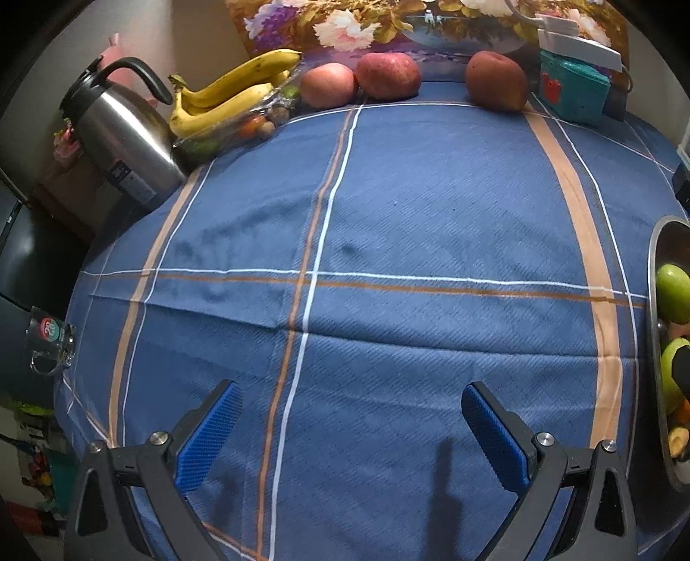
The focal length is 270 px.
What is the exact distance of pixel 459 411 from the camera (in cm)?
12.5

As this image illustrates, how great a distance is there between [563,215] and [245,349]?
25.4cm

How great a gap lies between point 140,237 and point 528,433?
45.1cm

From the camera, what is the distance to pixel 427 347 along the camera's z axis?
14.3cm

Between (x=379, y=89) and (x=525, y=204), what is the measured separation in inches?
8.40

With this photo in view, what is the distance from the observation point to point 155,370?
190mm

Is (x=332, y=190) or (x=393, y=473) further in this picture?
(x=332, y=190)

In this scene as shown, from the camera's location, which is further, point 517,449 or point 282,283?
point 282,283

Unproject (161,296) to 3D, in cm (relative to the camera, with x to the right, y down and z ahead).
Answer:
(-19.1, -0.8, 22.1)

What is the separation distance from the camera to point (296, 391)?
0.153 m

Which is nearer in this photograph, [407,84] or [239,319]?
[239,319]

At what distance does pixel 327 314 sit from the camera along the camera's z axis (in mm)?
165

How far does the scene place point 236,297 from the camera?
19.1 cm

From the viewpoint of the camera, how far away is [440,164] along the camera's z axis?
0.613 feet

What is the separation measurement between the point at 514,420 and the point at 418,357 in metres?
0.071

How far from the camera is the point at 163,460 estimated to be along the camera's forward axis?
53 millimetres

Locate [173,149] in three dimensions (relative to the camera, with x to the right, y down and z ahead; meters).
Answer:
(-0.261, -0.228, 0.279)
